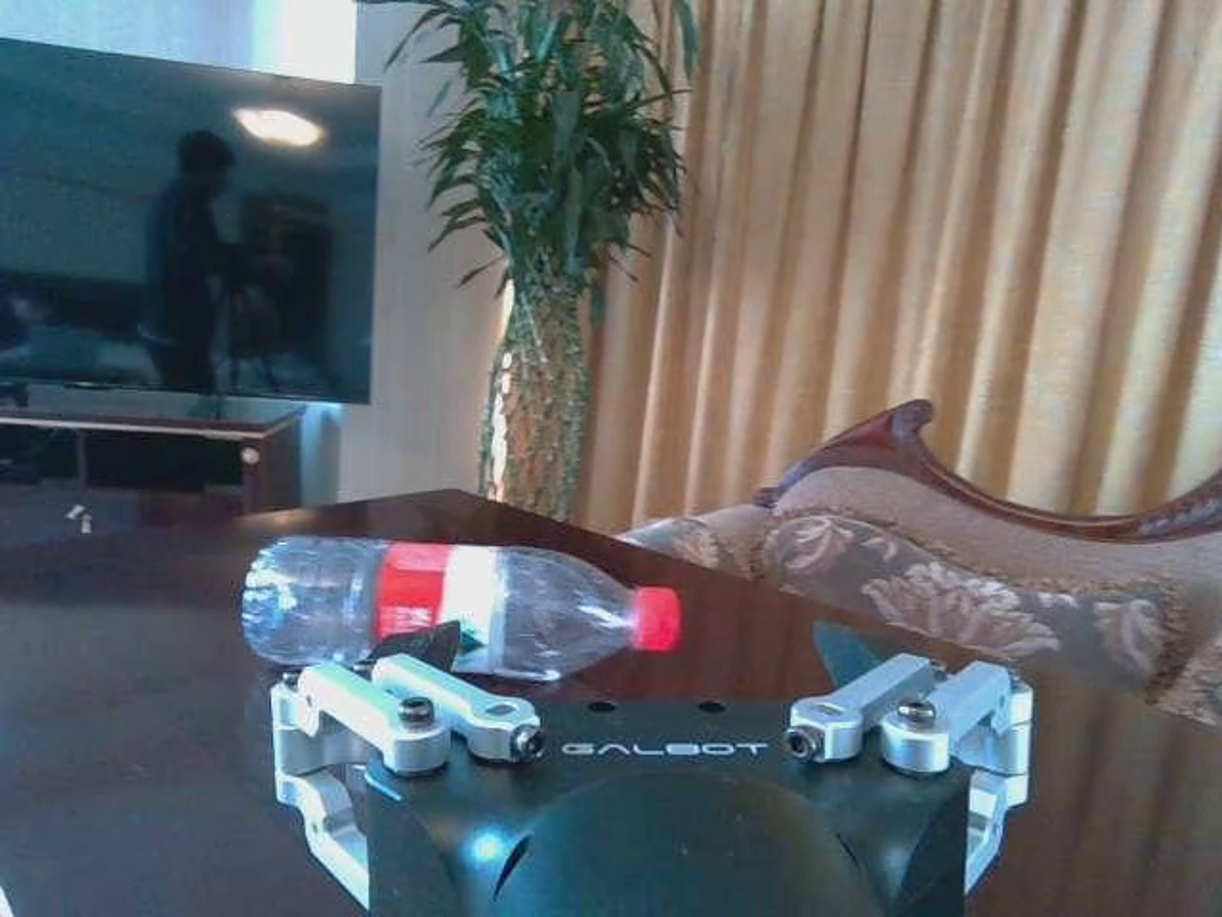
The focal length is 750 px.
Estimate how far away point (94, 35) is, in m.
2.40
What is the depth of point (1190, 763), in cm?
33.6
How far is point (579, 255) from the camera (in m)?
1.96
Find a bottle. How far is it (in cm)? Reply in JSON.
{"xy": [541, 612], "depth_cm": 35.8}
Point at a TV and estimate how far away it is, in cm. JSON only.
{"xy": [188, 209], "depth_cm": 212.4}
